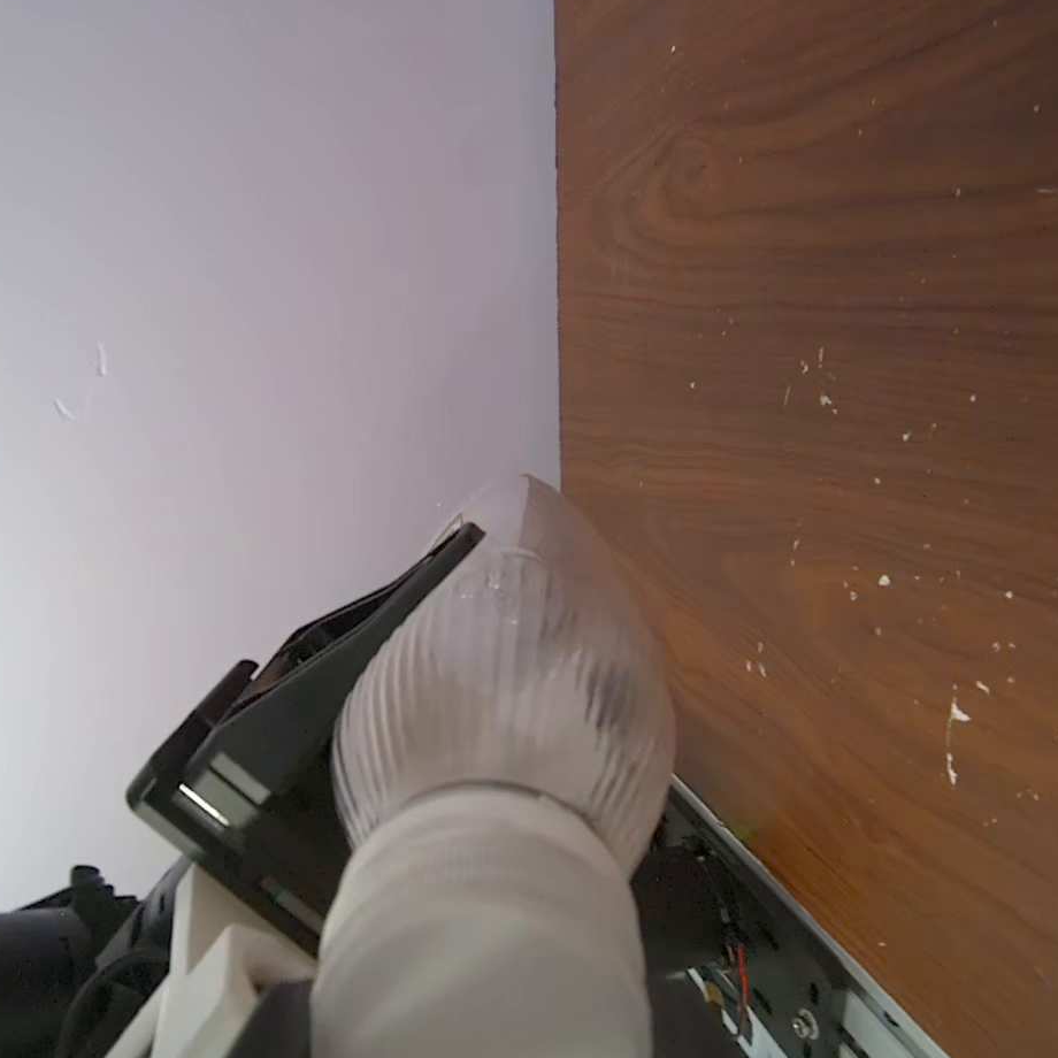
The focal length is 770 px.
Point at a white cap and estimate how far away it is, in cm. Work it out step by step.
Location: (481, 1027)
Edges: (312, 1008), (644, 982)
Size in pixels = sqrt((644 - 312)**2 + (1008 - 982)**2) = 333 px
Real size ~ 3.6 cm
Depth = focal length * real size / size in pixels = 770 * 3.6 / 333 = 8.3 cm
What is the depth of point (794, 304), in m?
0.336
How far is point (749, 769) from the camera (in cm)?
41.1
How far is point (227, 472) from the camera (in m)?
0.573
